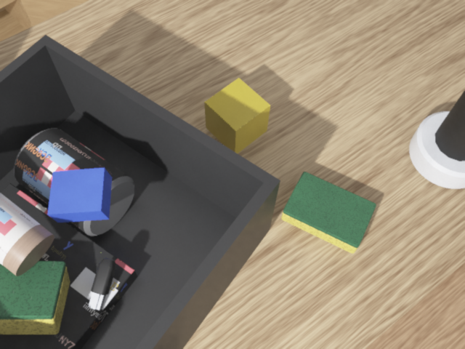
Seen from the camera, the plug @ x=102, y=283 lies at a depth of 46.5 centimetres.
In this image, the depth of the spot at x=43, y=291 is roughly 43.7 centimetres.
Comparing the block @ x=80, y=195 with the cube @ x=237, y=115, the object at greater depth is the cube.
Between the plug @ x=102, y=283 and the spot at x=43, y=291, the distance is 5.4 centimetres.
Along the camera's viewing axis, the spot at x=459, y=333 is 115.4 centimetres out.
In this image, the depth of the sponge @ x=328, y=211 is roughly 52.9 centimetres.
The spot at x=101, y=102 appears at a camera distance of 53.7 centimetres.
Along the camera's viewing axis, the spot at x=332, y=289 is 51.3 centimetres out.
